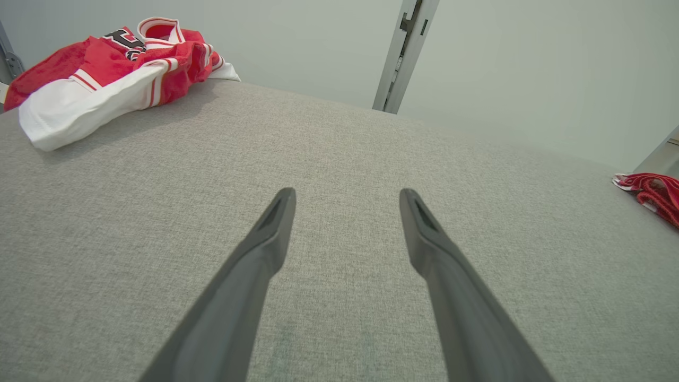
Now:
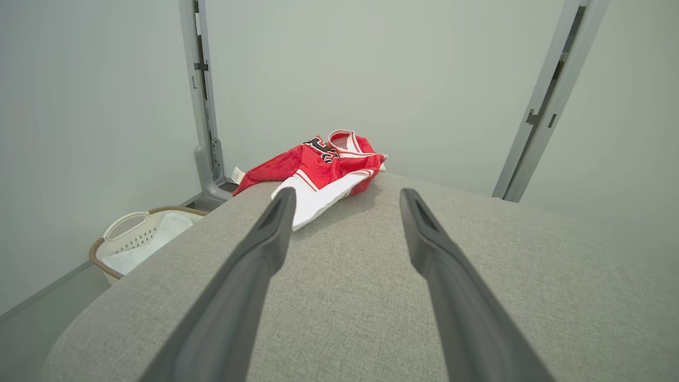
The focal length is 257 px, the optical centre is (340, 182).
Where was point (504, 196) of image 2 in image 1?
[384, 108]
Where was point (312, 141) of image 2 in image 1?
[114, 33]
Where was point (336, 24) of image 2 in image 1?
out of view
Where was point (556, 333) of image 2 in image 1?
[380, 229]
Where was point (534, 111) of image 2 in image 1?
[407, 16]
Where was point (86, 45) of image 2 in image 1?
out of view
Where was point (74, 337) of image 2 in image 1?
out of view
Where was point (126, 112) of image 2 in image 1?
out of view
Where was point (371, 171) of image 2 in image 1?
[173, 60]
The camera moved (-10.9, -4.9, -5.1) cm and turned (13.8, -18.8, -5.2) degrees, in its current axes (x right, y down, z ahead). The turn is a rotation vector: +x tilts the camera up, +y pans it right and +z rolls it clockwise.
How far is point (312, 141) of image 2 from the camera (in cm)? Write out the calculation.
In image 1: (114, 33)
Lens distortion: too large to triangulate
Depth by eye ~ 50.6 cm
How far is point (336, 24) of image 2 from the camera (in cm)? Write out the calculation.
In image 1: out of view, so can't triangulate
Depth by eye ~ 70.1 cm
